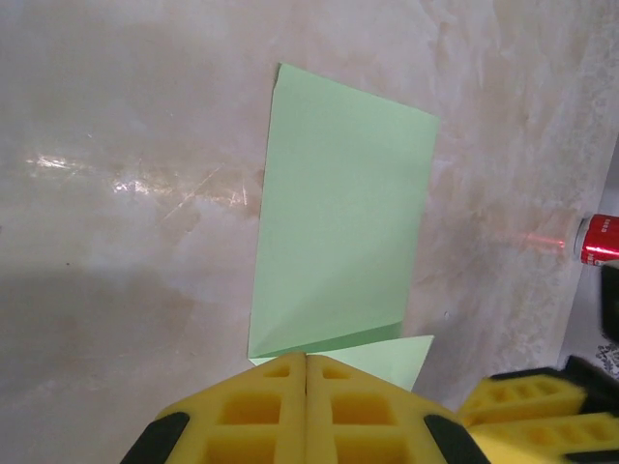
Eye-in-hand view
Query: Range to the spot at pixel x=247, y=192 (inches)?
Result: 4.7
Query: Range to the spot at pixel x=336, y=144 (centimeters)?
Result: 14.2
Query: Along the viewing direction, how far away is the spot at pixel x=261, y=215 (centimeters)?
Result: 12.5
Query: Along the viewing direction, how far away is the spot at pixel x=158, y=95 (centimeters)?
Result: 9.5
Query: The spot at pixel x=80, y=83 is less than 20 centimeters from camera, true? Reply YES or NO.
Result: YES
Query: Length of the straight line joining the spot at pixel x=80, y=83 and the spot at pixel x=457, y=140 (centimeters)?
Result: 18.4
